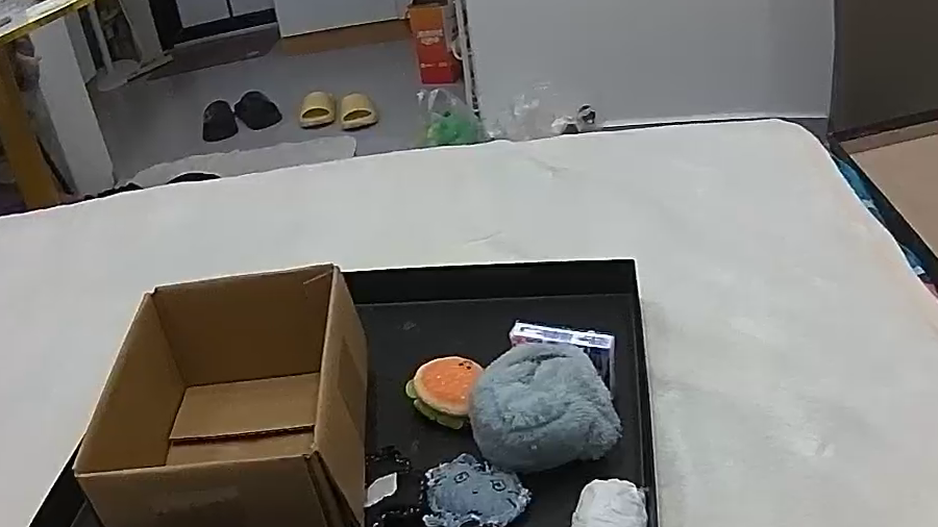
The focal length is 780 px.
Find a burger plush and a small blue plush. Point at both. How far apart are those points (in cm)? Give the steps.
Burger plush: pixel (447, 387), depth: about 53.5 cm
Small blue plush: pixel (475, 494), depth: about 46.7 cm
Offset in the image plane: about 6.4 cm
Depth offset = 53.5 - 46.7 = 6.8 cm
Straight-line distance = sqrt(offset in the image plane^2 + depth offset^2) = sqrt(6.4^2 + 6.8^2) = 9.3 cm
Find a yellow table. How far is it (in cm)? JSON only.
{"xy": [4, 39], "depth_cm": 102.9}
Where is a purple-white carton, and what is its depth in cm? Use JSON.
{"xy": [562, 339], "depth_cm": 52.0}
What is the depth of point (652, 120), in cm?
180.8
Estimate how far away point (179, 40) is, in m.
3.31
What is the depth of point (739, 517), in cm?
44.1
